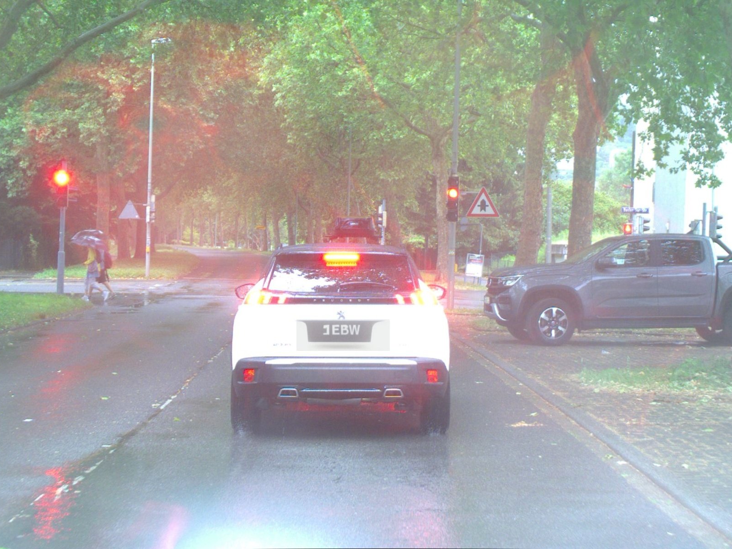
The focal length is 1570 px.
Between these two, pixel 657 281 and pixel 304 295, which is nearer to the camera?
pixel 304 295

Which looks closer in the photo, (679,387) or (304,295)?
(304,295)

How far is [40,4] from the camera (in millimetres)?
38856

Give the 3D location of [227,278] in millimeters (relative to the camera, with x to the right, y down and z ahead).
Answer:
(-1066, 31, 12063)

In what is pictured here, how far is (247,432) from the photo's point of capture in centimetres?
1210

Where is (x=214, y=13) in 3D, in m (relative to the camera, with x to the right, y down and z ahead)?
(-3.85, -6.58, 39.83)

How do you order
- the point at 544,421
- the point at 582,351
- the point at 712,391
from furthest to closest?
1. the point at 582,351
2. the point at 712,391
3. the point at 544,421

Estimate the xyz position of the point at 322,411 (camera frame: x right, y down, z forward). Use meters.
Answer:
(-0.33, 1.04, 11.97)

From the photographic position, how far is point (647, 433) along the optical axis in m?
13.0

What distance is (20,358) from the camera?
66.4 feet

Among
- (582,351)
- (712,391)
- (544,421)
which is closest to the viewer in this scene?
(544,421)

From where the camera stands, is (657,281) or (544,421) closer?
(544,421)

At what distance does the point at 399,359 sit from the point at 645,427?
2679 mm

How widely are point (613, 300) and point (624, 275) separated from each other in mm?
436

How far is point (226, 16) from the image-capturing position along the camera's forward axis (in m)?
40.1

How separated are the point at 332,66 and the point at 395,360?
44.9 m

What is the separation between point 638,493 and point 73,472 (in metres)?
3.75

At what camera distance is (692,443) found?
1238 cm

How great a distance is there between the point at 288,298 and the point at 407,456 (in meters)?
1.50

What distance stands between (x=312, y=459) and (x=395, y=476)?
0.65 meters

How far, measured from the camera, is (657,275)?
24.9 m

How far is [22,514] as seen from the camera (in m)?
9.04

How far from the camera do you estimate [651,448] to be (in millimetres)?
12026
